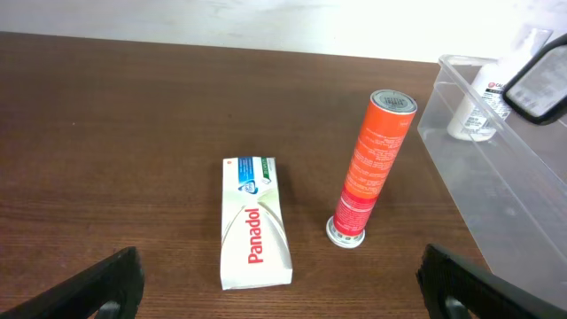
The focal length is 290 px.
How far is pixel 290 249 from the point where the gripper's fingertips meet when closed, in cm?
15.6

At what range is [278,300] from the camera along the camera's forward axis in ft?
0.697

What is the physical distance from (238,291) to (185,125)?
224 mm

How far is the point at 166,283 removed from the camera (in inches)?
8.46

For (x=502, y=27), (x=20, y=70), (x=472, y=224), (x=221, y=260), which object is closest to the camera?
(x=221, y=260)

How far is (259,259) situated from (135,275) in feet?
0.408

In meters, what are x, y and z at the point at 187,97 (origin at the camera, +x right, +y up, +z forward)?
(-0.138, 0.089, 0.410)

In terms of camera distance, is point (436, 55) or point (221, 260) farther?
point (436, 55)

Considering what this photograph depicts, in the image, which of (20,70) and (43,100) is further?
(20,70)

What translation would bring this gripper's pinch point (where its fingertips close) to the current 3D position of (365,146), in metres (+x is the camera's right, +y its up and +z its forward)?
(0.053, 0.042, 0.090)

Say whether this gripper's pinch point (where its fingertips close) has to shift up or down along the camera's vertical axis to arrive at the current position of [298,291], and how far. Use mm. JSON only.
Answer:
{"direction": "down", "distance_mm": 67}

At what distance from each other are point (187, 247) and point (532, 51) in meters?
0.399

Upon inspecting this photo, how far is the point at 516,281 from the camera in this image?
0.729ft

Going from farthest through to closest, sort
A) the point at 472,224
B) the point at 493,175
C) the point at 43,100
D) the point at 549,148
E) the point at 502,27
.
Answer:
the point at 502,27 → the point at 43,100 → the point at 549,148 → the point at 472,224 → the point at 493,175

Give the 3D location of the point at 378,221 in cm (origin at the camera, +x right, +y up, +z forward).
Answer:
(9.1, -5.8, 27.5)

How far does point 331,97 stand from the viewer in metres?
0.445

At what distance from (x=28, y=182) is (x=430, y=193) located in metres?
0.405

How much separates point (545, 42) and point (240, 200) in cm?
35.2

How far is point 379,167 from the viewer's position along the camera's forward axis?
189mm

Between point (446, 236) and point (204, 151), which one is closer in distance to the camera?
point (446, 236)

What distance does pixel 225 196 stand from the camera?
24.8 centimetres

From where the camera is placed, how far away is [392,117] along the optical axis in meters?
0.163

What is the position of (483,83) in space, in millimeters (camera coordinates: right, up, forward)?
(230, 89, 329)

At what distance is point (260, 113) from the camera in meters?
0.397

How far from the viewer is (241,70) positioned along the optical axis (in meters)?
0.489

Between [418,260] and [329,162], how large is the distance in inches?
5.36

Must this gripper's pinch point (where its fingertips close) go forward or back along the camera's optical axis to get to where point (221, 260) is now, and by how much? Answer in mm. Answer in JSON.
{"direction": "forward", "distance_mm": 109}
